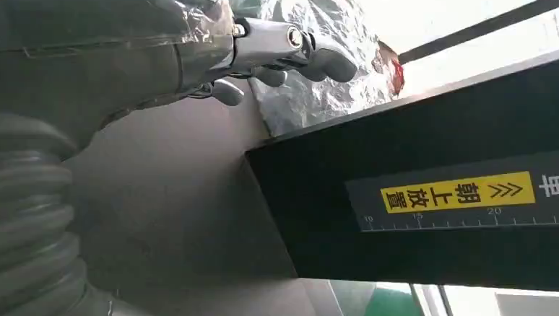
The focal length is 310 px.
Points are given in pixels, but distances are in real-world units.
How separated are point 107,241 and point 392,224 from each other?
0.213 m

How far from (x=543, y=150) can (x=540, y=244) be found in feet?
0.217

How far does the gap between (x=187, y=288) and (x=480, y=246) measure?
221mm

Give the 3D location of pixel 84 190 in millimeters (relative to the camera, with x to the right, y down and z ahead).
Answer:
(-124, 21, 197)

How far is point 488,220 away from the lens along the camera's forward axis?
21.2cm

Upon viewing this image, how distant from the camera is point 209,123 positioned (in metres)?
0.292

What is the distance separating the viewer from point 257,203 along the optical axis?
316 mm

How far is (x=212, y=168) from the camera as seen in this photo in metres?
0.282

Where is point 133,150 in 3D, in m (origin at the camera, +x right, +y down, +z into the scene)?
(-0.108, -0.006, 0.229)

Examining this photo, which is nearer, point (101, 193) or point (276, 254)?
point (101, 193)

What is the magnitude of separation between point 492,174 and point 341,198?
4.50 inches

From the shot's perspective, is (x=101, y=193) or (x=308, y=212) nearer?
(x=101, y=193)

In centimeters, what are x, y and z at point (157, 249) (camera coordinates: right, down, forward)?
(-8.9, 6.7, 22.4)

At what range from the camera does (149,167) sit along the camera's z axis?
0.236 m

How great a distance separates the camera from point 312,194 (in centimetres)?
28.9

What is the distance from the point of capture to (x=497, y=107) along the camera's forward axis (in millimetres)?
187

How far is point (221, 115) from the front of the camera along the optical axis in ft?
1.005

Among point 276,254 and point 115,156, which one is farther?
point 276,254

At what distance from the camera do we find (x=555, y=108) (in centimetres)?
17.3

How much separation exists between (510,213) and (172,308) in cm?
24.5

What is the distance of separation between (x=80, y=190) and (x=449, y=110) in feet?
0.804
